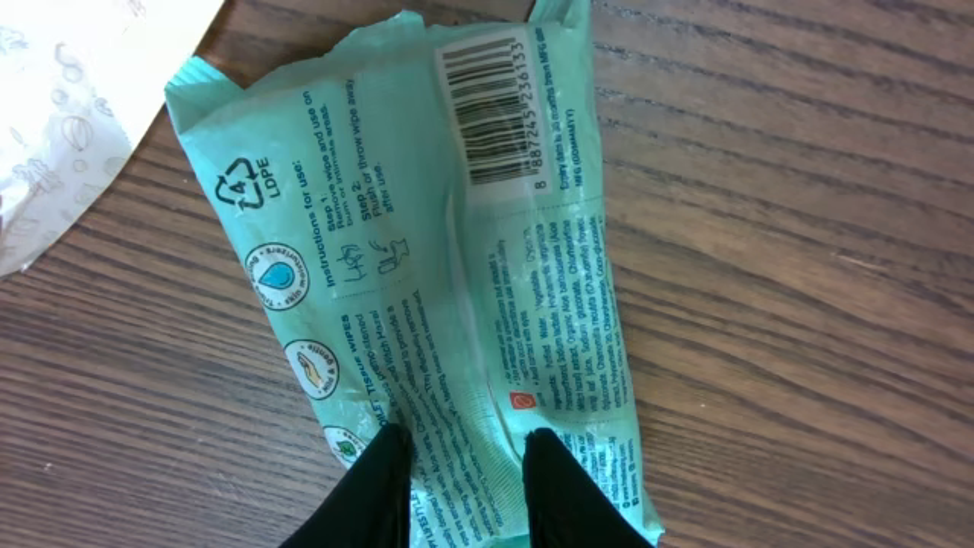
### gripper needs to back off from the green packet — up or down in the frame?
down

### Moving left or right — which one takes the gripper toward the green packet?
left

### Imagine sliding the green packet at (x=397, y=165) to where the white barcode label at (x=484, y=63) is: how far left/right, up/down and forward/back does it go, by the camera's axes? I need it in millimetres. No need to be exact. Count right and down and forward as positive.
[15, -17, -1]

